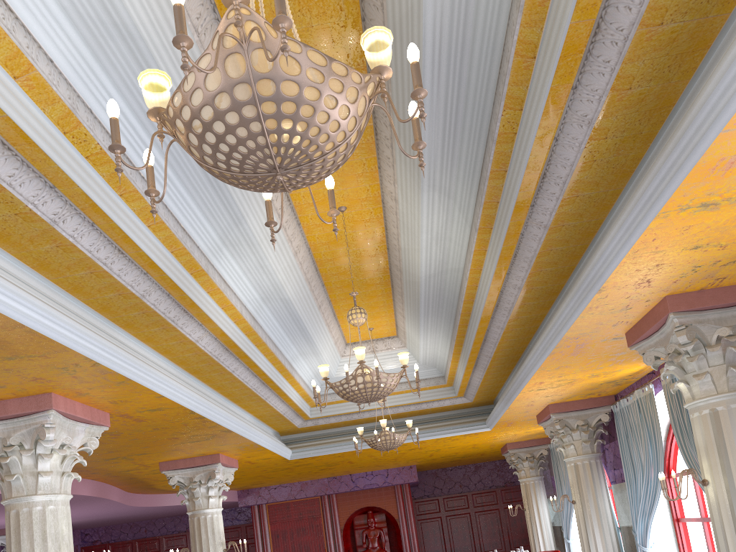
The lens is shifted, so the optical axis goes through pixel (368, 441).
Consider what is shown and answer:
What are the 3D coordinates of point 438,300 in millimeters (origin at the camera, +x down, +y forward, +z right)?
(-1823, 7937, 913)

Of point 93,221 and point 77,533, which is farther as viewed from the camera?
point 77,533

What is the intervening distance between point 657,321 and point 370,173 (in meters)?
2.96

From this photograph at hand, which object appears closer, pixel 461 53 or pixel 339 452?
pixel 461 53

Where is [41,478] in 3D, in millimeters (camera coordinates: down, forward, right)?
(344, 5748, -3050)

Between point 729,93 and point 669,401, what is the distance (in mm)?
5563

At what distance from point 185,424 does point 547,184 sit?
5097mm

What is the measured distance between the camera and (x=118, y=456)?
9.26 m

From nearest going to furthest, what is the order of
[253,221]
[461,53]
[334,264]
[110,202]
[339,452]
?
[461,53]
[110,202]
[253,221]
[334,264]
[339,452]

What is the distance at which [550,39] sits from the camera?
320cm

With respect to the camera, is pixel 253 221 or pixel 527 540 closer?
pixel 253 221

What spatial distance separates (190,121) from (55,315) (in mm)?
2734

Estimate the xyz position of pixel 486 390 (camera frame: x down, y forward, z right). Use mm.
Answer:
(-903, 10933, 2113)

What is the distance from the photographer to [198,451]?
32.1 ft

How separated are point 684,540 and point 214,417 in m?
7.12

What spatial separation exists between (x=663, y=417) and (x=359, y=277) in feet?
15.8

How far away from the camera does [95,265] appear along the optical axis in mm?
4495

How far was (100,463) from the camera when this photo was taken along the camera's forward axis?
9595 millimetres

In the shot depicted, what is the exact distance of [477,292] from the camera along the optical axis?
6.89 meters

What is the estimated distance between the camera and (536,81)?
3.54m

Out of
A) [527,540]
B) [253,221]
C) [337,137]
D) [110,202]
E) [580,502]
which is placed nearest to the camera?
[337,137]

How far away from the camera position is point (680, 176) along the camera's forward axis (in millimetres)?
3301

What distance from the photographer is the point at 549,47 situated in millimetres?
3245
